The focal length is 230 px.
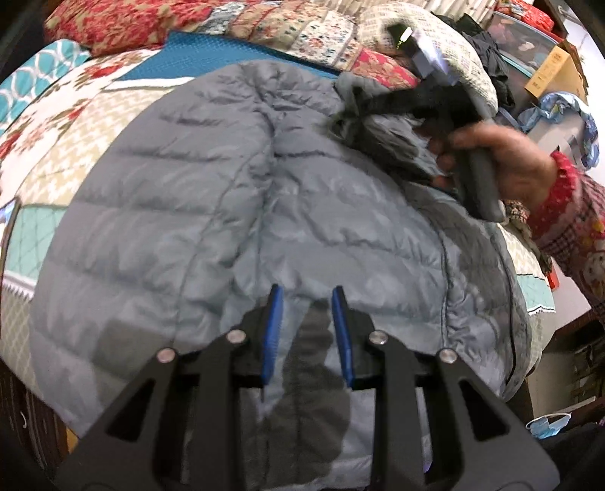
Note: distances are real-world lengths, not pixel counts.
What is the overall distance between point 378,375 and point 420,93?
207 mm

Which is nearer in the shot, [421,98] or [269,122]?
[421,98]

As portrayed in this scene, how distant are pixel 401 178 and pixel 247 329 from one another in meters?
0.234

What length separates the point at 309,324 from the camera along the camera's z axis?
0.131m

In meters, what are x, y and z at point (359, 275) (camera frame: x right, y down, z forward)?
(0.036, 0.025, 0.155)

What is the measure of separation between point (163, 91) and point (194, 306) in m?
0.340

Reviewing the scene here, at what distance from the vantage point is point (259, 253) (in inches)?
5.95

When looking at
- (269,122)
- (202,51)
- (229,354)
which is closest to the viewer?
(229,354)

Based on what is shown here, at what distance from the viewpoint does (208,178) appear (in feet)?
0.495

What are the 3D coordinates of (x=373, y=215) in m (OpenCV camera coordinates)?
(0.057, -0.020, 0.191)

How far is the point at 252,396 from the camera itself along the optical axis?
0.342 ft

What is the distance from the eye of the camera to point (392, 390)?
0.172 ft

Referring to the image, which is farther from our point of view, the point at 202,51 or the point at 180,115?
the point at 202,51

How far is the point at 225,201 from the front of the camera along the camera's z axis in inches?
5.84

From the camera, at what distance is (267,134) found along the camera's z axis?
21.1 cm

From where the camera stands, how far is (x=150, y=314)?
10.2cm

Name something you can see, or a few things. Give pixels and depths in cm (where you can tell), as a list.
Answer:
- grey puffer jacket (212, 211): 14.1 cm
- bed (49, 159)

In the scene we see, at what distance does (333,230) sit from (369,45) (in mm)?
806
